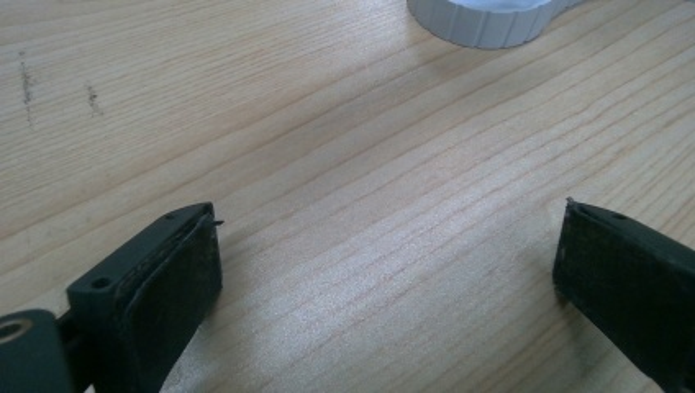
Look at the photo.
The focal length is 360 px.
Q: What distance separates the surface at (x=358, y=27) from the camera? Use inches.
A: ~5.6 inches
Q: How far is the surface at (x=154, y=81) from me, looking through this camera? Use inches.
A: ~5.2 inches
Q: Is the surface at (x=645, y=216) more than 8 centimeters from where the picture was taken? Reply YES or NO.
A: YES
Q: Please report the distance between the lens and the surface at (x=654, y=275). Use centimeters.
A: ~6.4 centimeters
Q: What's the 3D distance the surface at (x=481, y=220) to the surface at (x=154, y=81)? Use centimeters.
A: ~12.5 centimeters
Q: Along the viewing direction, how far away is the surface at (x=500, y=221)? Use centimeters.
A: ~10.4 centimeters
